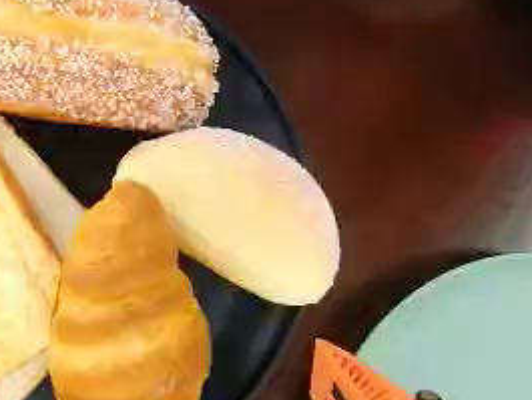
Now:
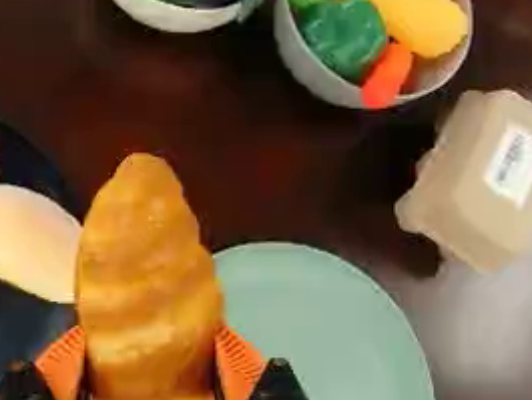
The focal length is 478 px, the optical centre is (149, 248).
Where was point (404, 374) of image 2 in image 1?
out of view
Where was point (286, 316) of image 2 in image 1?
out of view
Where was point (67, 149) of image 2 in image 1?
[289, 82]
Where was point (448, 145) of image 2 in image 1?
out of view
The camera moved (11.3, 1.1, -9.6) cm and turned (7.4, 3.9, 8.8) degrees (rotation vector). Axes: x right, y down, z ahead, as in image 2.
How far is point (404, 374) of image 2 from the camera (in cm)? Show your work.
Match in image 1: out of view, so can't triangulate
Estimated depth ≈ 39.0 cm
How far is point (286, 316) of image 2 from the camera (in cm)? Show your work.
Match in image 1: out of view, so can't triangulate
Estimated depth ≈ 38.4 cm
